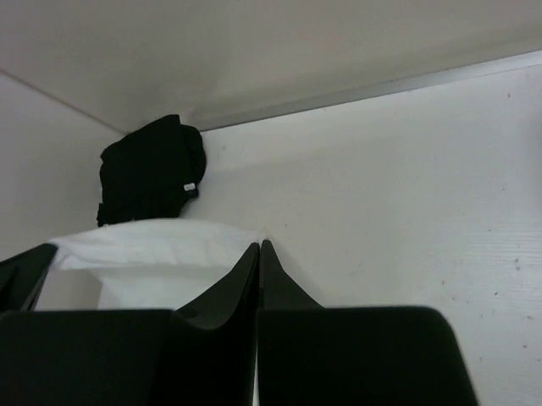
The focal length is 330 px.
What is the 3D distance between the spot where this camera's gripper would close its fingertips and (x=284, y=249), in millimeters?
373

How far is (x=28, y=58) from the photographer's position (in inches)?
23.18

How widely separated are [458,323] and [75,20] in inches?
25.35

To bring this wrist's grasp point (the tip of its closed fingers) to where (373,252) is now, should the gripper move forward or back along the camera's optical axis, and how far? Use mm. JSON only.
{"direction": "forward", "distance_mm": 295}

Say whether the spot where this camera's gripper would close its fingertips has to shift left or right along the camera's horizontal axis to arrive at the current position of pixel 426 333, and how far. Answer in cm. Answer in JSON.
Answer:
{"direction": "right", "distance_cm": 2.0}

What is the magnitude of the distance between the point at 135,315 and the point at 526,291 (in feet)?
1.41

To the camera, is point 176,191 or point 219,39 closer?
point 219,39

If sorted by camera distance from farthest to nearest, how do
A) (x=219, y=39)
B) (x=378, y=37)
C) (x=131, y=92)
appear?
(x=131, y=92) > (x=219, y=39) > (x=378, y=37)

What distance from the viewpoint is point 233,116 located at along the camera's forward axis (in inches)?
26.14

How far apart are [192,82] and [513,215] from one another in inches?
20.71

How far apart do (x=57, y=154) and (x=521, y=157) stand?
85.7cm

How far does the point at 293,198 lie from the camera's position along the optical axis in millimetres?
535

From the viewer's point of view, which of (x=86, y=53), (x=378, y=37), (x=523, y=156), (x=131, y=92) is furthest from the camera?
(x=131, y=92)

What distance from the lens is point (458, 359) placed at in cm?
3.1

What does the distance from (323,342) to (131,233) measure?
0.999 feet

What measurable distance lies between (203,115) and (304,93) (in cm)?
24.2

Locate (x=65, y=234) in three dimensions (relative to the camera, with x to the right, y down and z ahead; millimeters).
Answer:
(-474, 66, 757)

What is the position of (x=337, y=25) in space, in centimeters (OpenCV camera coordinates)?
(8.3, -23.2, 42.4)

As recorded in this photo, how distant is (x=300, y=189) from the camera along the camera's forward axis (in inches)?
20.95

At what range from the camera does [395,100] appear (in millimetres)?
488

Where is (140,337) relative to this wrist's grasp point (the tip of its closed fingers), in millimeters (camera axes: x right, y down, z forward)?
(-8, -6, -117)

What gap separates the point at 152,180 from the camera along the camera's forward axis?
62.1 centimetres

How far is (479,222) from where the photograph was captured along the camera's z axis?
0.39 metres

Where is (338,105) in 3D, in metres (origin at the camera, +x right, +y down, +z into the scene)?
(0.107, -0.163, 0.538)

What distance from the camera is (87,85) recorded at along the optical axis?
65.3 cm

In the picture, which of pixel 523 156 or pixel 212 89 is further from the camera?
pixel 212 89

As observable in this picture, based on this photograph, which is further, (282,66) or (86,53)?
(86,53)
